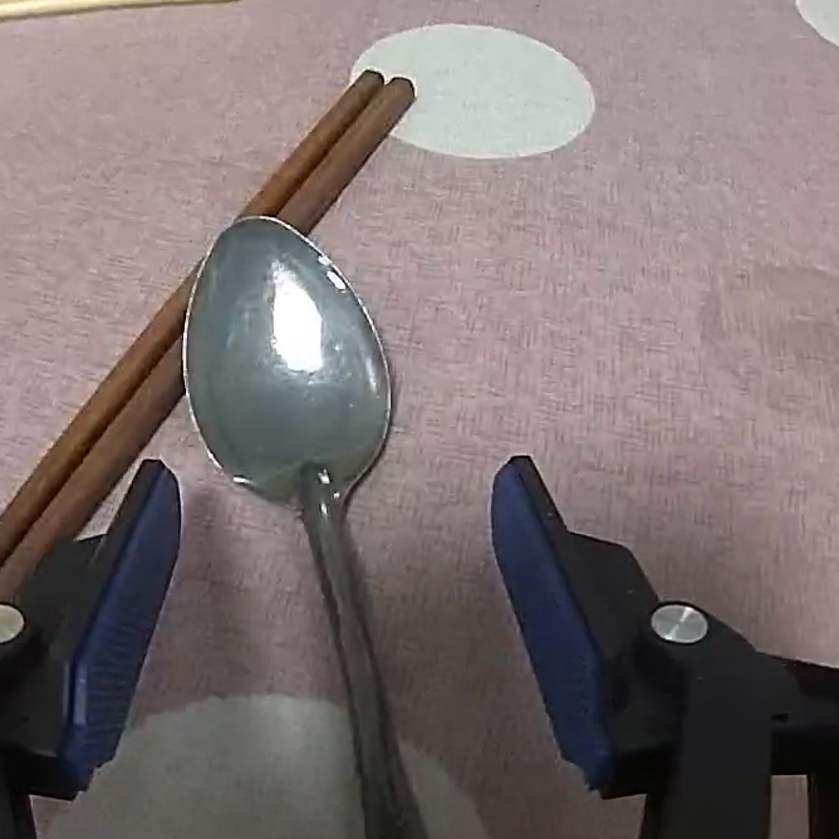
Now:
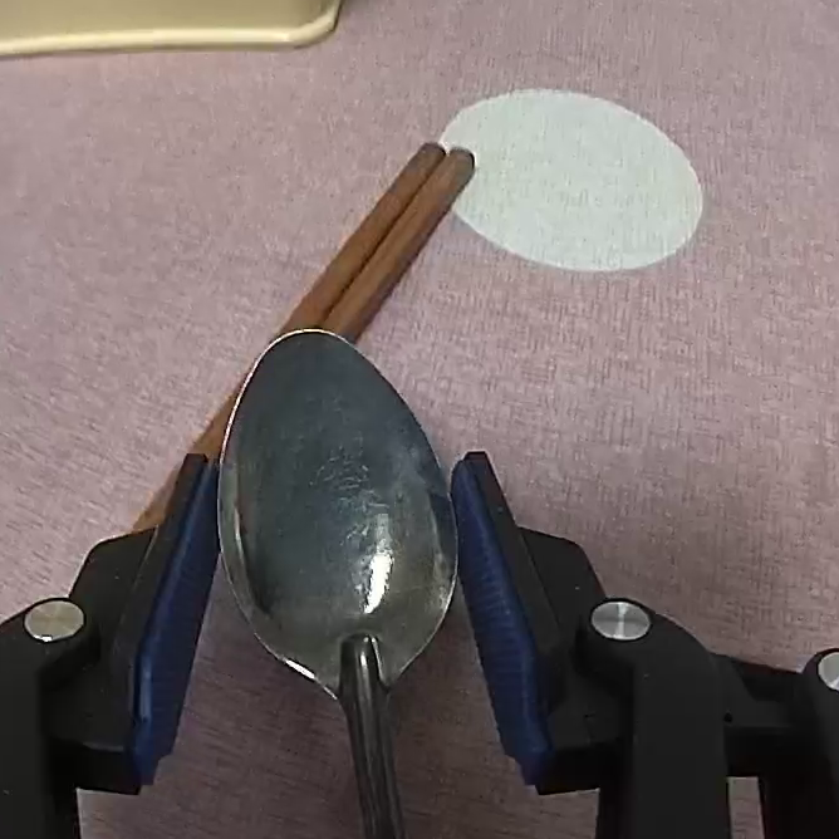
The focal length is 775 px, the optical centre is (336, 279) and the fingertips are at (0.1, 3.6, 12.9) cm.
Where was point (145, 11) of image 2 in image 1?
out of view
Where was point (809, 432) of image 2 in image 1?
[699, 281]
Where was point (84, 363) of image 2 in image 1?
[40, 251]
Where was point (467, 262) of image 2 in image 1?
[379, 155]
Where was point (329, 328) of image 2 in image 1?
[273, 216]
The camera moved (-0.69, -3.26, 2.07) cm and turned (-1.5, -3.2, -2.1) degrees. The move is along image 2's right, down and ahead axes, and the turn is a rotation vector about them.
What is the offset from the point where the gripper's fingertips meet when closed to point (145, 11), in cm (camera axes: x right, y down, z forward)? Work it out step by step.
In image 1: out of view, so can't triangulate
Estimated depth ≈ 23.7 cm
Right of the camera ≈ -6.2 cm
Down from the camera ≈ -8.7 cm
Offset = (right, down, depth) - fingertips = (-6.2, -8.7, 23.7) - (0.1, 3.6, 12.9) = (-6.3, -12.3, 10.8) cm
Between the fingers? no
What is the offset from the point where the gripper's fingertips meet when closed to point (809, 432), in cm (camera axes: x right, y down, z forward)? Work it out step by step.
In image 1: (699, 281)
Lens distortion: too large to triangulate
Estimated depth ≈ 13.9 cm
Right of the camera ≈ 10.0 cm
Down from the camera ≈ 3.2 cm
Offset = (right, down, depth) - fingertips = (10.0, 3.2, 13.9) - (0.1, 3.6, 12.9) = (9.9, -0.4, 1.0) cm
Between the fingers? no
